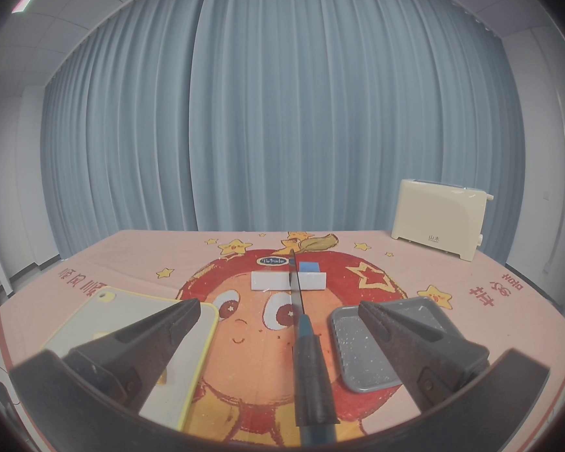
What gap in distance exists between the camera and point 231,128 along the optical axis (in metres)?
0.839

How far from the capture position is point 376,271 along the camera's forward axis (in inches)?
11.33

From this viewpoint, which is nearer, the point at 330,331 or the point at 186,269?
the point at 330,331

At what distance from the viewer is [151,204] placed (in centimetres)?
101.2

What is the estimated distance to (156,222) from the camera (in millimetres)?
1057

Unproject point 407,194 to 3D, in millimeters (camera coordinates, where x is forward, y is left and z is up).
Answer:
(361, -314, 77)

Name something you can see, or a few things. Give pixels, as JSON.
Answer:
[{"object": "slim knife", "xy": [310, 372]}]

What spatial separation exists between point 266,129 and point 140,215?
113.4cm

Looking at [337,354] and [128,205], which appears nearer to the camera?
[337,354]

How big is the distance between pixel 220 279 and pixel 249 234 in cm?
21.1

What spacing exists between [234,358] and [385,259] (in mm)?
328

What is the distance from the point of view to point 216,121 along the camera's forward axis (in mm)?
826

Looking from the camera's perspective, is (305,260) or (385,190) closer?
(305,260)

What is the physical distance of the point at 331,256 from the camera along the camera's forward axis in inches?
13.71

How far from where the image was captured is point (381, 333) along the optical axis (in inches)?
2.77

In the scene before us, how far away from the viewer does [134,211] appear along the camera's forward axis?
3.443 ft

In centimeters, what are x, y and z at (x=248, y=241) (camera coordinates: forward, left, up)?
(43.0, 8.7, -4.1)

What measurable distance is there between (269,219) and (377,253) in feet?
2.370
